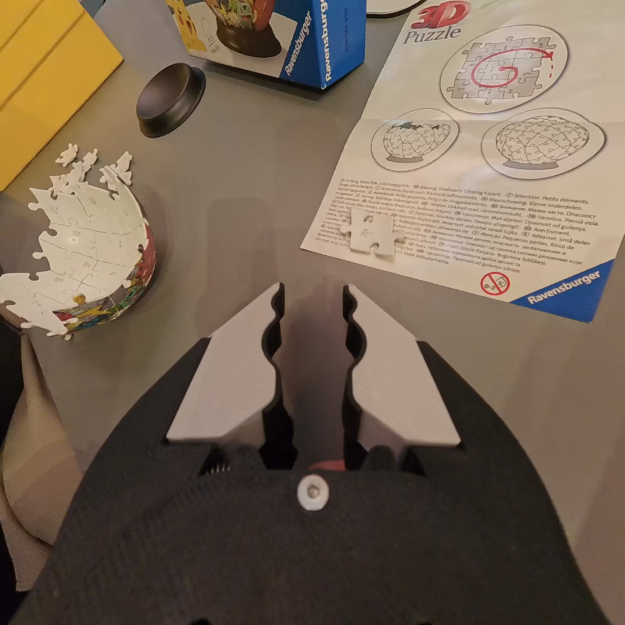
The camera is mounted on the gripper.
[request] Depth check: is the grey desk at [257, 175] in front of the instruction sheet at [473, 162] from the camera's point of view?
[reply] no
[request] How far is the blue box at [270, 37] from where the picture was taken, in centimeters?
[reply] Roughly 18.9 centimeters.
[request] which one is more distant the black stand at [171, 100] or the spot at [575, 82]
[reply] Probably the black stand at [171, 100].
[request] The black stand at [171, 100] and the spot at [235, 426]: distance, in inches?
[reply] Roughly 13.2 inches in a straight line.
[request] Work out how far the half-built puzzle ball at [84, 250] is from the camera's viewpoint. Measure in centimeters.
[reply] That's 22.7 centimeters.
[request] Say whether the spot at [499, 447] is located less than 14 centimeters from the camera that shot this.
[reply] yes
